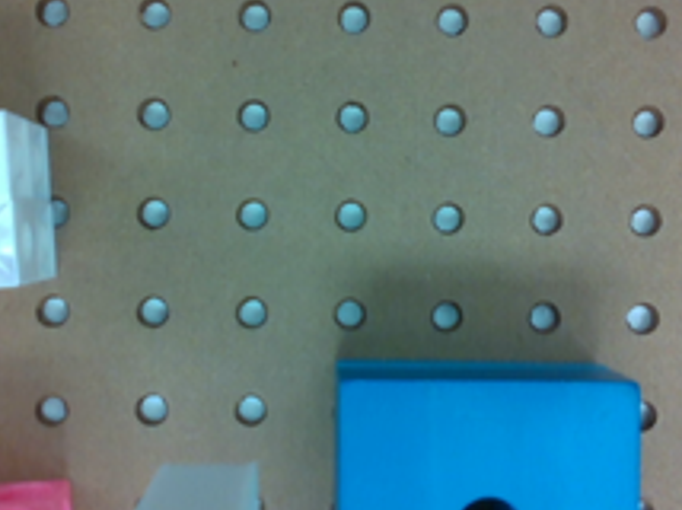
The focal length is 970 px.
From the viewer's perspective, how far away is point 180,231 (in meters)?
0.240

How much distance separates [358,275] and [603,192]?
64mm

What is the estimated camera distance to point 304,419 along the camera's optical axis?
0.244m

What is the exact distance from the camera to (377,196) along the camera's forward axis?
0.243m

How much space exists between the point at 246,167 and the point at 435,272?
0.176 feet

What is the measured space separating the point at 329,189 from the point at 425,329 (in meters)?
0.042

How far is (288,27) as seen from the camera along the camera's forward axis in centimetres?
24.0

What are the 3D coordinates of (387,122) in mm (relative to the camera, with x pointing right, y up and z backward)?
(11, 33, -242)

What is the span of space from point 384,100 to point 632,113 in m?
0.062

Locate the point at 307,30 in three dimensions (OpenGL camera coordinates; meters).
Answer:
(-0.008, 0.056, -0.240)

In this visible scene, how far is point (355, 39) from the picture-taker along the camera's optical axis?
0.241m

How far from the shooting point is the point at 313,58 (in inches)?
9.48

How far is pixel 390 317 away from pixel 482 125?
0.053 meters

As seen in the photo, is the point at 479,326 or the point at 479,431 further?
the point at 479,326

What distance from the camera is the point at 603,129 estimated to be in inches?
9.68

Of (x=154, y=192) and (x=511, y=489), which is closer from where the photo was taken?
(x=511, y=489)

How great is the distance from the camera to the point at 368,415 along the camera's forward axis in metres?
0.215

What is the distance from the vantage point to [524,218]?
0.245m

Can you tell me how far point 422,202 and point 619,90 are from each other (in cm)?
5.6

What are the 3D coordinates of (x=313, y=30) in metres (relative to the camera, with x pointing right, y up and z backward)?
(-0.007, 0.056, -0.241)
